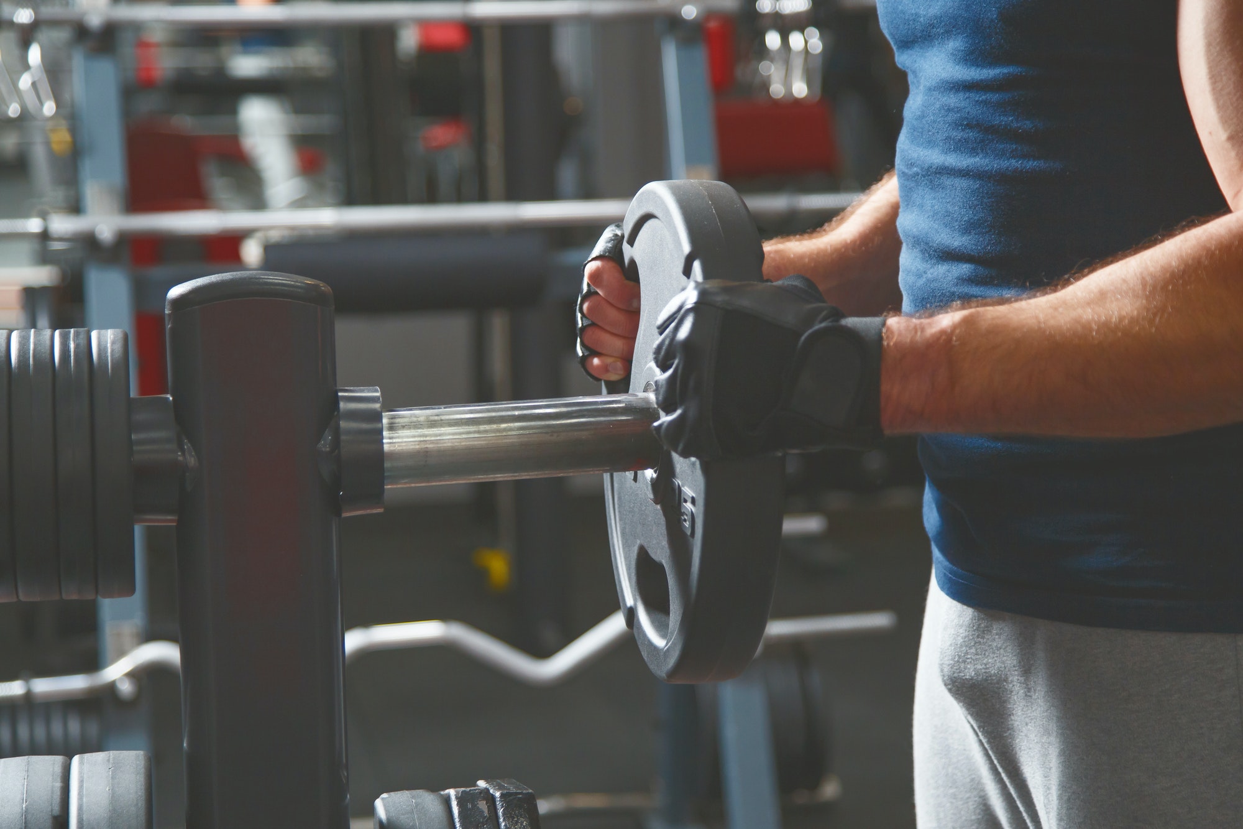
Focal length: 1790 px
**Can you tell whether the black weightlifting glove @ <763, 371> is broader than 7 centimeters?
[A] Yes [B] No**
[A] Yes

**I'm about to grab the barbell holder sleeve @ <518, 439>. How wide is it?
[A] 15 centimeters [B] 6 centimeters [C] 9 centimeters**
[B] 6 centimeters

**Compute the depth of the black rubber plate @ <701, 503> in camera coordinates.
[A] 236 centimeters [B] 126 centimeters [C] 444 centimeters [D] 67 centimeters**
[B] 126 centimeters

**Camera distance of the black weightlifting glove @ <763, 371>?
[A] 128 centimeters [B] 29 centimeters [C] 61 centimeters**
[A] 128 centimeters

**I'd like the distance from the camera to the barbell holder sleeve @ <518, 439>.
[A] 132 centimeters [B] 273 centimeters [C] 1180 centimeters [D] 568 centimeters**
[A] 132 centimeters

**camera to the weight plate rim @ <74, 463> distance pls
[A] 41 centimeters [B] 71 centimeters [C] 123 centimeters [D] 24 centimeters**
[C] 123 centimeters

